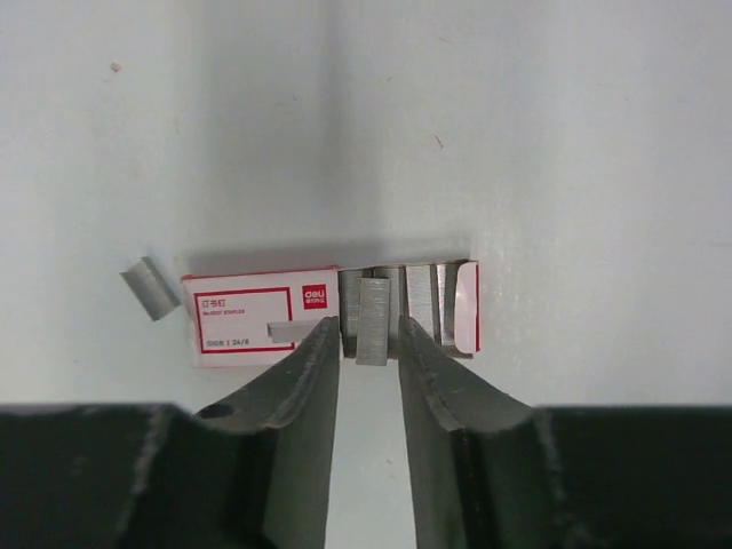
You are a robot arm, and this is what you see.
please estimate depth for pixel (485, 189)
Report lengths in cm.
19.0

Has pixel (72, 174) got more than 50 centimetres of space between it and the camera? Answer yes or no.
No

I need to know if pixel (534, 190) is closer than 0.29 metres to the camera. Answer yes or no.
Yes

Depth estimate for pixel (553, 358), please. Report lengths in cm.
19.5

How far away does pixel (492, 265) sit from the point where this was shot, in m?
0.193

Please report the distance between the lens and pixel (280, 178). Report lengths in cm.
19.7

